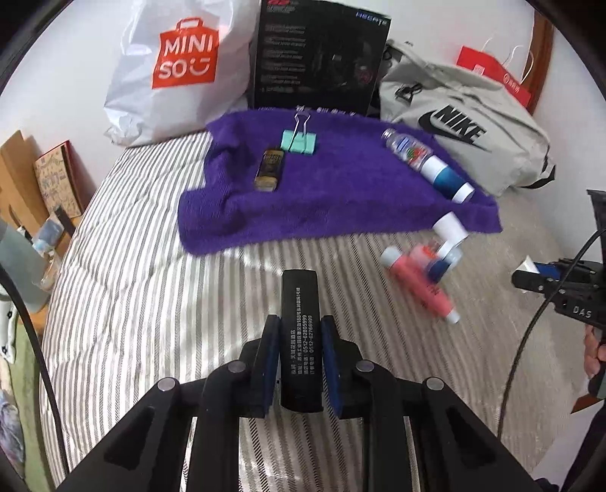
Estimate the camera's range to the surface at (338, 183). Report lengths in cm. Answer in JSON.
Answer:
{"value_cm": 24.1}
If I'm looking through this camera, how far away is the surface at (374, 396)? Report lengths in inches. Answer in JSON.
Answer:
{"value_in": 2.5}
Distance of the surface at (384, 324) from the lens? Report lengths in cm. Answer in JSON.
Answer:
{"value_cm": 16.0}
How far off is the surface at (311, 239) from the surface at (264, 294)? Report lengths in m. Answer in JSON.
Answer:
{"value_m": 0.065}
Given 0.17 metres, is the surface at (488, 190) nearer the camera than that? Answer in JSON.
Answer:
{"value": false}
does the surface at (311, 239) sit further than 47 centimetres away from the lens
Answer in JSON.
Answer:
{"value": false}
